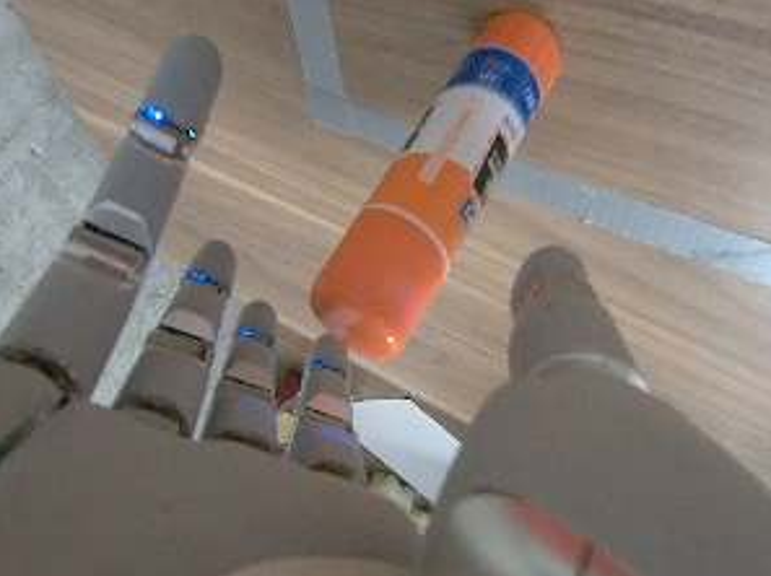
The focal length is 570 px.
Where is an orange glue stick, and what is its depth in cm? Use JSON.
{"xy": [442, 180], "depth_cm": 13.9}
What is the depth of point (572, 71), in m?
0.174
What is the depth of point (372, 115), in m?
0.237
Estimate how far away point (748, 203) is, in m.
0.175
